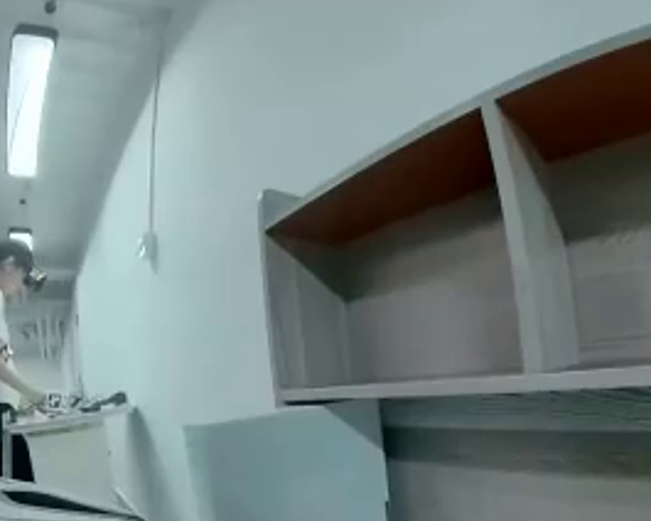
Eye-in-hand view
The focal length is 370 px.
Q1. Estimate, in the real 3D scene, the distance from point (165, 345) to point (448, 163). [millimetres] Leave out the unit.
A1. 1149

Q2. I want to know how far point (514, 438) is from point (529, 266). [millimetres] Leave out the unit.
A2. 214

Q3. Point (165, 345) is how far from the camera, in millimetres? Leave out the unit.
A3. 1220

Q4. For the log: distance between point (82, 239) and point (637, 183), in millimetres? Leave out the unit.
A4. 4082

Q5. What's the depth to point (448, 163), in millimetres? Leave out the unit.
A5. 358

